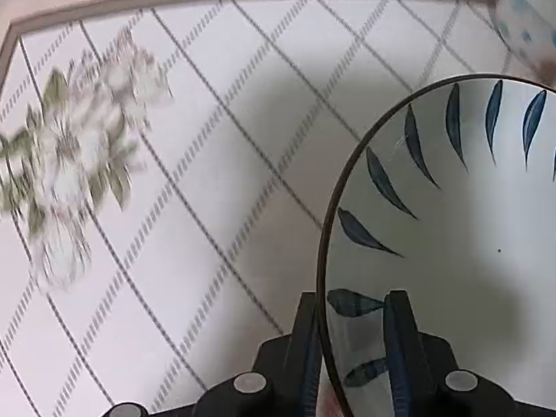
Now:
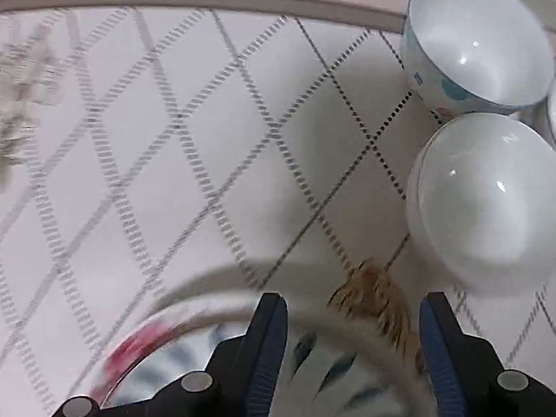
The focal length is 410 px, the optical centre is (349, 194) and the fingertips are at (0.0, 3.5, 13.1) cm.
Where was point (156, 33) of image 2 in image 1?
[264, 21]
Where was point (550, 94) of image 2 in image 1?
out of view
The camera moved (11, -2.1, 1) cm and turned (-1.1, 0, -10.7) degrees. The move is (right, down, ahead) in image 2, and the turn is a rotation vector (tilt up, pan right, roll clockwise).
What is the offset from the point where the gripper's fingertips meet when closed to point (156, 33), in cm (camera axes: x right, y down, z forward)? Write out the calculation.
Same point in image 1: (264, 21)
Lens distortion: too large to triangulate
Depth ≈ 27.1 cm
Right of the camera ≈ -14.7 cm
Down from the camera ≈ -12.3 cm
From the fingertips = (right, down, depth) − fingertips = (-14.7, -12.3, 27.1) − (0.0, 3.5, 13.1) = (-14.7, -15.8, 14.0) cm
Between the fingers? no
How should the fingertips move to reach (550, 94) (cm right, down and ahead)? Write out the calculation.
Same point in image 1: out of view, so can't triangulate
Depth ≈ 25.0 cm
Right of the camera ≈ 13.7 cm
Down from the camera ≈ -6.9 cm
From the fingertips = (right, down, depth) − fingertips = (13.7, -6.9, 25.0) − (0.0, 3.5, 13.1) = (13.7, -10.4, 11.9) cm
Between the fingers? no
